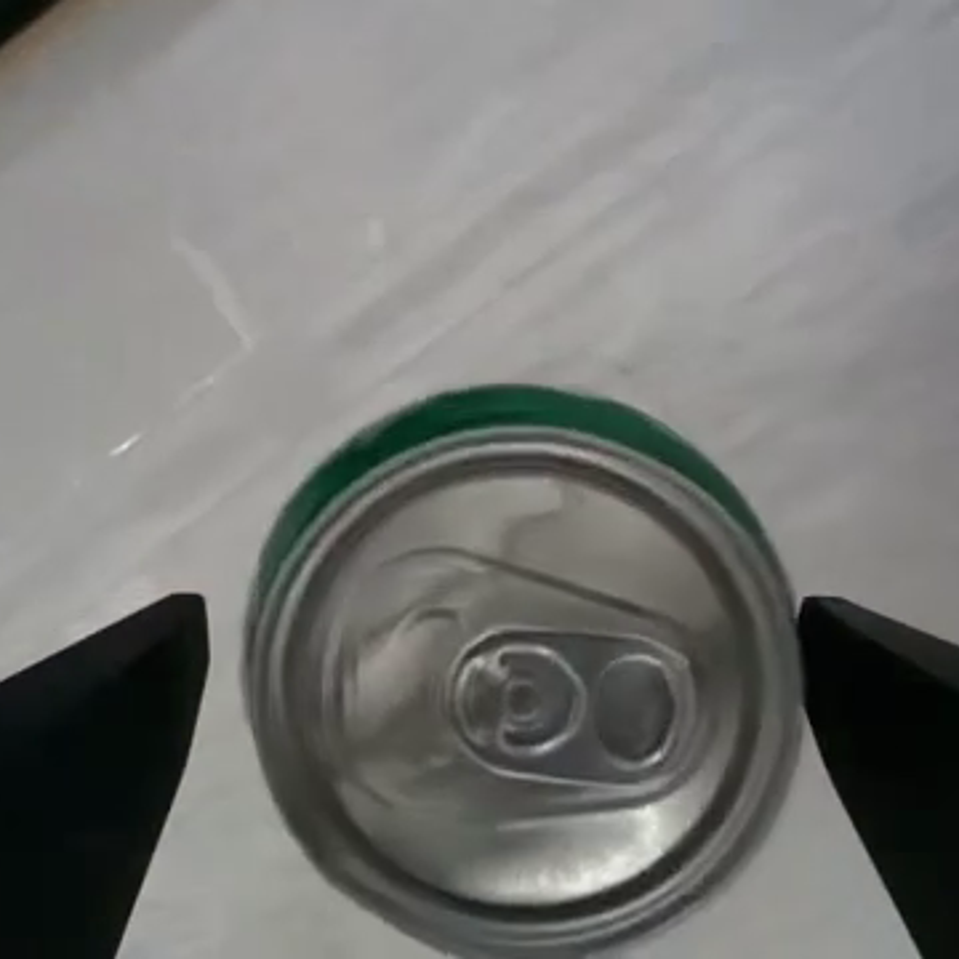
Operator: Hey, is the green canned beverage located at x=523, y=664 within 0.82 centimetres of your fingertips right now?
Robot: No
